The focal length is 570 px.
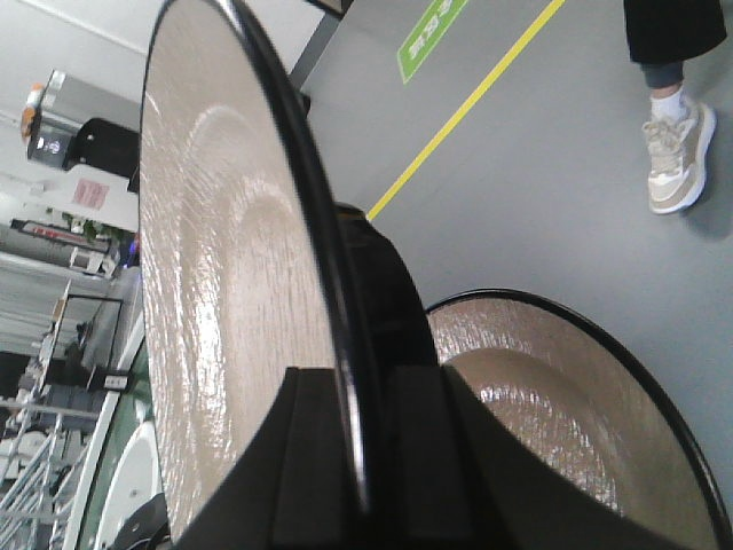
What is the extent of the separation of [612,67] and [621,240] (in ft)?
1.65

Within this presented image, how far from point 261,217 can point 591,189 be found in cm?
145.7

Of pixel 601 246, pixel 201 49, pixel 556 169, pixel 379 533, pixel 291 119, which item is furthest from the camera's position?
pixel 556 169

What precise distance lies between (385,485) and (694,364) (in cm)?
126.7

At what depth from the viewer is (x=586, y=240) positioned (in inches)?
57.78

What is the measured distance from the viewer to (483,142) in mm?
1867

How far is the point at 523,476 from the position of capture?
0.08 metres

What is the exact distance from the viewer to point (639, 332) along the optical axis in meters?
1.27

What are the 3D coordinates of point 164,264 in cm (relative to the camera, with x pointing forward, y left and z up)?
(24.5, 8.6, -0.3)

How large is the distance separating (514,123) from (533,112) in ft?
0.20

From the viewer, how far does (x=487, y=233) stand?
1.82 metres

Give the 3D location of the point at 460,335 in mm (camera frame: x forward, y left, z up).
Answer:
(338, -58, -47)

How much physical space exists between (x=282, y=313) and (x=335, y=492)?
0.371ft

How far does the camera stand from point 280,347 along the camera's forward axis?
18.9cm

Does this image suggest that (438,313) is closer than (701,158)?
Yes

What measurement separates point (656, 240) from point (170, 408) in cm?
128.9

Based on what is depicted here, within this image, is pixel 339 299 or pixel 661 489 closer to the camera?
pixel 339 299

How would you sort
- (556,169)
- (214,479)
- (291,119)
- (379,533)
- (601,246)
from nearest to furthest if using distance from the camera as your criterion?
(379,533)
(291,119)
(214,479)
(601,246)
(556,169)

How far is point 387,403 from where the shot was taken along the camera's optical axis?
0.09 m

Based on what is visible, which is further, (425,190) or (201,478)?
(425,190)

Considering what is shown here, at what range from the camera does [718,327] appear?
112.5 centimetres

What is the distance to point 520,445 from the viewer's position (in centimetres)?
8.6

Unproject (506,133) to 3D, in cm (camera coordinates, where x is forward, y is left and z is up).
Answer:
(176.5, -44.5, 38.6)
